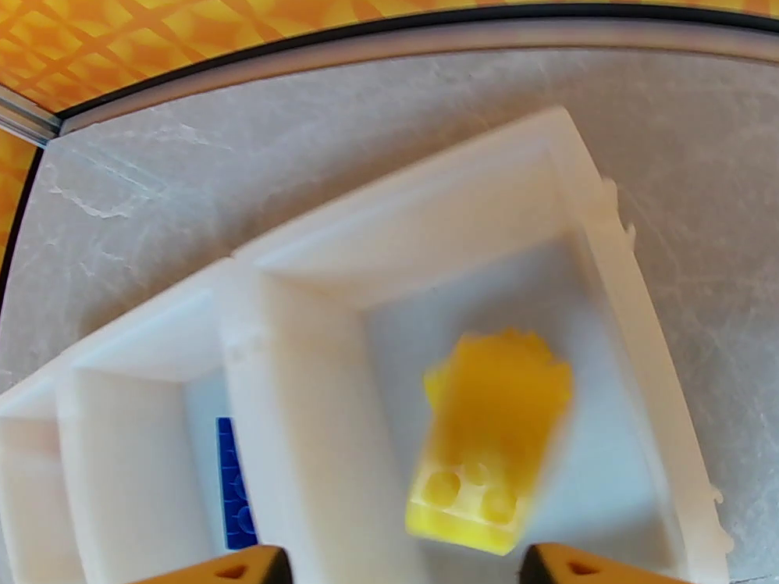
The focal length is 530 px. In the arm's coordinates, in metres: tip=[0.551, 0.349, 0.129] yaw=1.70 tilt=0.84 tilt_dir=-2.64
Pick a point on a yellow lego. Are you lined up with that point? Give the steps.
Yellow lego: pixel (500, 393)
Spot straight below the gripper: (495, 503)
Error right in the image ≈ 0.003 m
Error up in the image ≈ 0.038 m
Image right, in the arm's axes = (cos(yaw), sin(yaw)) = (cos(1.70), sin(1.70)) = (-0.129, 0.992)
Image up, in the arm's axes = (-sin(yaw), cos(yaw)) = (-0.992, -0.129)
Move = error right × image right + error up × image up = 0.003 × (-0.129, 0.992) + 0.038 × (-0.992, -0.129) = (-0.038, -0.002) m
Goal = tip + move = (0.551, 0.349) + (-0.038, -0.002) = (0.513, 0.347) m
Distance to move = √((-0.038)² + (-0.002)²) = 0.038 m
Lined up (within 0.02 m)? 0.038 ≥ 0.02, so no
